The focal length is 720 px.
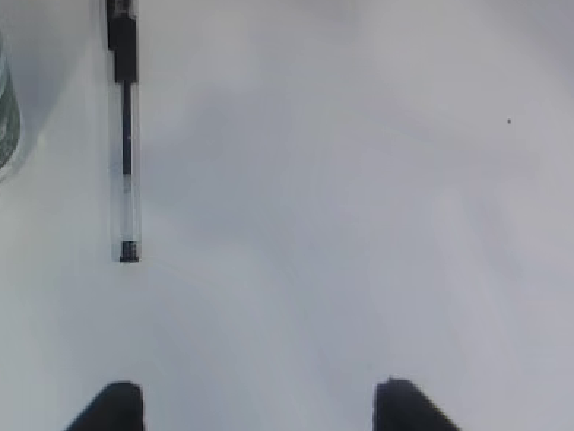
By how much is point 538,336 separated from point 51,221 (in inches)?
9.51

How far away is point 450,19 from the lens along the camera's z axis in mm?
391

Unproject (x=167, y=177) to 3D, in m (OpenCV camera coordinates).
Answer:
(-0.055, -0.017, 0.328)

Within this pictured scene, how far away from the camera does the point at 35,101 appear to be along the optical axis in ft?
1.04

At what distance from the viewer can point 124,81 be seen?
329 millimetres

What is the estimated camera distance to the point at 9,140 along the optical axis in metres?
0.27

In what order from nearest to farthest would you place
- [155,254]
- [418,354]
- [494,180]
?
1. [155,254]
2. [418,354]
3. [494,180]

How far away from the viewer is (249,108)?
34.7 centimetres

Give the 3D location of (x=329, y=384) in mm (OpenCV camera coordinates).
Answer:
(19, 78, 329)

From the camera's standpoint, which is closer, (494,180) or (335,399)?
(335,399)

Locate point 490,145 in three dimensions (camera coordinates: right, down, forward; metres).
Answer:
(0.105, -0.036, 0.382)

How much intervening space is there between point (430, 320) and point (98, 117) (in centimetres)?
18.4

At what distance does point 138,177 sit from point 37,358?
0.09m

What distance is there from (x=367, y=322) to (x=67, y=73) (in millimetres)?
180

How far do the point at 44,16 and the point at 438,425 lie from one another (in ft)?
0.95

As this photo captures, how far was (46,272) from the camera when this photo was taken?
30.4 centimetres

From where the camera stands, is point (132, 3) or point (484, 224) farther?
point (484, 224)

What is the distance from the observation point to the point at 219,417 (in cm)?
31.2

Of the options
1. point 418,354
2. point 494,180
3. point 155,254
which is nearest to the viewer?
point 155,254

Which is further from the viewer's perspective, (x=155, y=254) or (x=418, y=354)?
(x=418, y=354)

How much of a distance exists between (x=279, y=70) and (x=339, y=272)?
103 millimetres

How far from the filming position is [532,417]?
0.35 meters

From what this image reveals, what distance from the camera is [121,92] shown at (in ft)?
1.08
